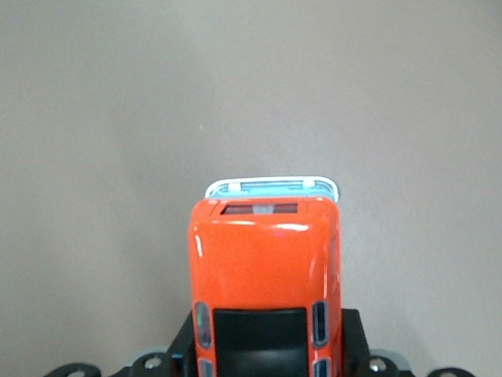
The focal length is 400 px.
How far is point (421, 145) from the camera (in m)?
0.317
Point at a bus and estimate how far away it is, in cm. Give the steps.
Location: (264, 248)
Endpoints: (193, 306), (340, 303)
Size in pixels = √((340 − 193)² + (306 − 303)²) = 147 px
Physical size ≈ 4.4 cm
Depth = focal length × physical size / size in pixels = 400 × 4.4 / 147 = 12.0 cm
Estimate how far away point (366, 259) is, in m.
0.304
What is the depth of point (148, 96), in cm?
31.9
